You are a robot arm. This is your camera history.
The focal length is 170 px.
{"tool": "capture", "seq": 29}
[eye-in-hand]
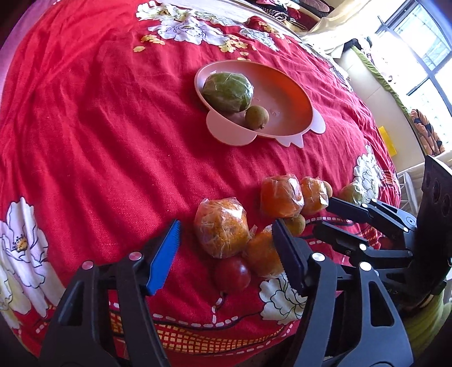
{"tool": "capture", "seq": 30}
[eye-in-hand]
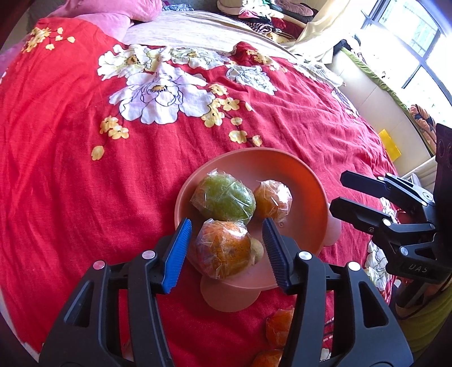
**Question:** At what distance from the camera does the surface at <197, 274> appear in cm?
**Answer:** 12.3

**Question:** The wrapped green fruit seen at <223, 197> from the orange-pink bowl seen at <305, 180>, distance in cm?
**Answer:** 10.5

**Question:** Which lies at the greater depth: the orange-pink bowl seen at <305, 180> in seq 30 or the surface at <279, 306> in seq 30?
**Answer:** orange-pink bowl seen at <305, 180> in seq 30

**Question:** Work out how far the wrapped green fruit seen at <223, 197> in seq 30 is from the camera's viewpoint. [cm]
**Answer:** 13.6

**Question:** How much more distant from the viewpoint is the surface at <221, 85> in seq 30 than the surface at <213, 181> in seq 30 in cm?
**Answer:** 10.5

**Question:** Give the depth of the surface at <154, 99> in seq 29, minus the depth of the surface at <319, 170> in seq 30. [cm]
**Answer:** -7.9

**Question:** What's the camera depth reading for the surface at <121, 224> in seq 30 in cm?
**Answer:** 12.1

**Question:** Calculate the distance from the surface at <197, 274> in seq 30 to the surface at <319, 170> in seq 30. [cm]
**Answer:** 20.4

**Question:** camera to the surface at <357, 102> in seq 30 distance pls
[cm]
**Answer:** 120.1

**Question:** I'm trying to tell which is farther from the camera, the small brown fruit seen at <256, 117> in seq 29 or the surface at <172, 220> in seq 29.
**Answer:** small brown fruit seen at <256, 117> in seq 29

